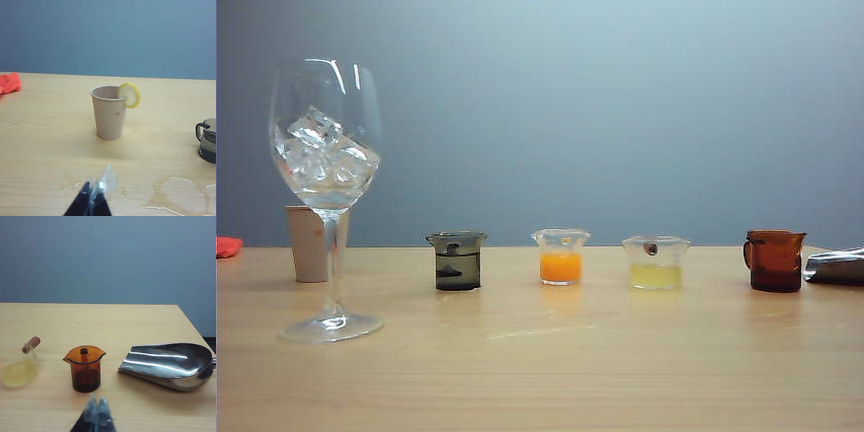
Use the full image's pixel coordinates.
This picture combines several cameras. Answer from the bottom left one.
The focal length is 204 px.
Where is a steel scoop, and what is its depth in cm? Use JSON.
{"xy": [168, 365], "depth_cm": 38.5}
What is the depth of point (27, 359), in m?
0.373
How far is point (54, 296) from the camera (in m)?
1.798
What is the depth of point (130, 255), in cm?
169.4
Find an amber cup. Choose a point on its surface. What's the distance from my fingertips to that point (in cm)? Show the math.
Where the fingertips would meet: at (97, 403), depth ≈ 9.6 cm
Amber cup: at (85, 369), depth ≈ 32.8 cm
Forward = object depth - fingertip depth = 32.8 - 9.6 = 23.2 cm
Right of the fingertips ≈ -4.2 cm
Down from the fingertips ≈ 3.7 cm
Distance = √(forward² + right² + down²) = √(23.2² + (-4.2)² + 3.7²) = 23.9 cm
